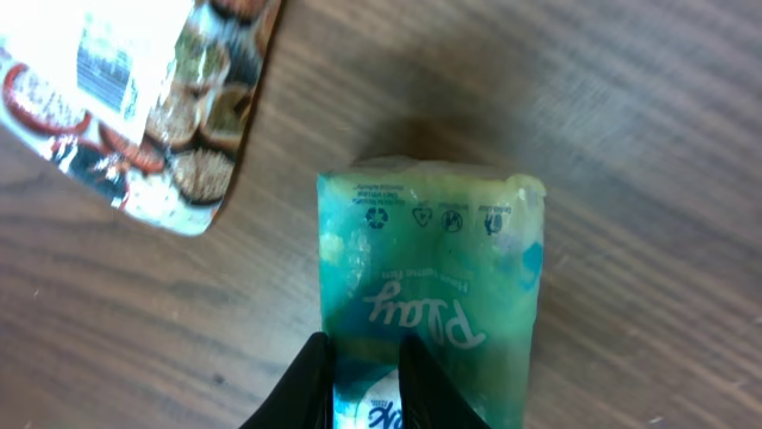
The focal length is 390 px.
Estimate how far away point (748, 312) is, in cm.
9.5
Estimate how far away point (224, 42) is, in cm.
8.9
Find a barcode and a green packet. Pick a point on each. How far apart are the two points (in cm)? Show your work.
Barcode: at (104, 61), depth ≈ 8.6 cm
Green packet: at (432, 224), depth ≈ 8.0 cm
Offset in the image plane ≈ 8.2 cm
Depth offset = 8.6 - 8.0 = 0.6 cm
Straight-line distance = sqrt(offset in the image plane^2 + depth offset^2) = sqrt(8.2^2 + 0.6^2) = 8.2 cm
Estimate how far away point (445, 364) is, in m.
0.083
